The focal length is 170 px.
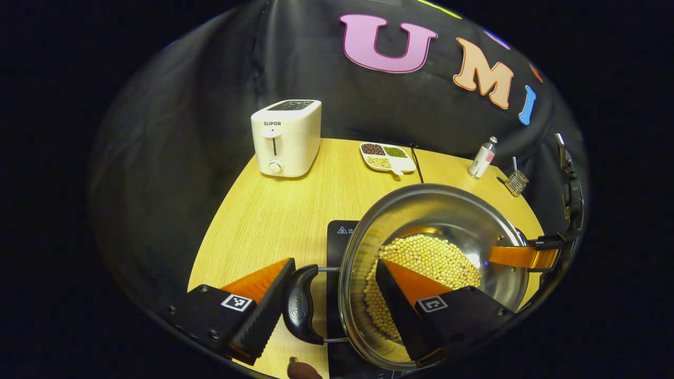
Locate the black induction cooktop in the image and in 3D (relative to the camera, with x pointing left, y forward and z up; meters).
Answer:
(337, 237), at (0.001, 0.217, -0.065)

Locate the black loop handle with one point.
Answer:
(297, 305)

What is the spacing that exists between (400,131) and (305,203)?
48.5cm

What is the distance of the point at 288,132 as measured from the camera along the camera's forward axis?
289mm

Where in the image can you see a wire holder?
(516,181)

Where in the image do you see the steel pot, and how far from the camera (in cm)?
(448,211), 19.9 cm

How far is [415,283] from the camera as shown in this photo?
9.4 centimetres

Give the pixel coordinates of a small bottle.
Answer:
[482, 157]

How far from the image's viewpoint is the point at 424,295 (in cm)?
7.6

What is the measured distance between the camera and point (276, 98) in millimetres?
485

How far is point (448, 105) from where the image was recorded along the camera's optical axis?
17.28 inches

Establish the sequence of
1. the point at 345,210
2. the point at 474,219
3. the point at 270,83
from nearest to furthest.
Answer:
the point at 474,219
the point at 345,210
the point at 270,83

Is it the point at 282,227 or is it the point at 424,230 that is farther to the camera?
the point at 282,227

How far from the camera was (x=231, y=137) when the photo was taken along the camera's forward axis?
422mm

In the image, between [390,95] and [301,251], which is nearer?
[301,251]

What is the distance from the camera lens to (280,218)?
0.933ft

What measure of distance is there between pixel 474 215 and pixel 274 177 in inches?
15.78

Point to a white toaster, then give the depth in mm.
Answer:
(287, 137), 296 mm

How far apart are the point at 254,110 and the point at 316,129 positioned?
307 mm

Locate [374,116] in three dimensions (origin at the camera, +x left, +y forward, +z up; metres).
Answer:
(-0.132, 0.541, 0.319)

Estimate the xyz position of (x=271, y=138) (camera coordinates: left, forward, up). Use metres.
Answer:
(0.129, 0.297, 0.124)

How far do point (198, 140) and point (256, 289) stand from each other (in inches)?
16.42

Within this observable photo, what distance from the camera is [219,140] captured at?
36.8 cm
